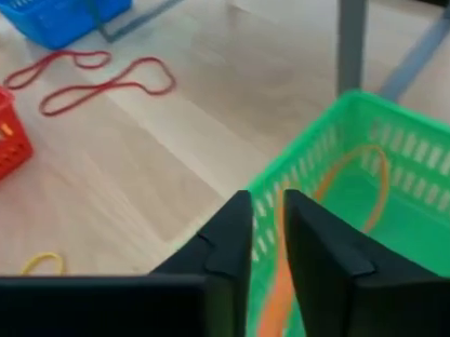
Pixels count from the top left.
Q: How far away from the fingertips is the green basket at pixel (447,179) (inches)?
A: 5.2 inches, roughly.
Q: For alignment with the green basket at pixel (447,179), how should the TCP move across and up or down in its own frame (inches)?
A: Move the gripper 4.1 inches right and 1.1 inches down.
